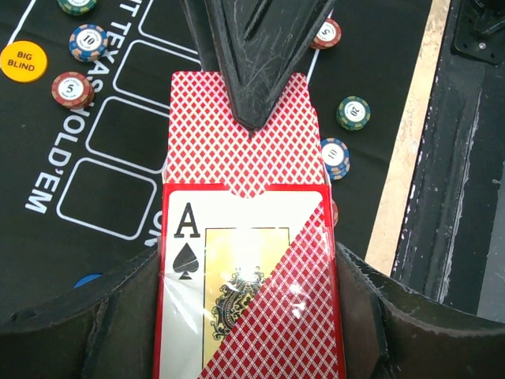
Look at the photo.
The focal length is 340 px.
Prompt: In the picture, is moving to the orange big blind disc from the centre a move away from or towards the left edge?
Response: towards

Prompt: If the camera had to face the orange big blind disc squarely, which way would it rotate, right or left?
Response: left

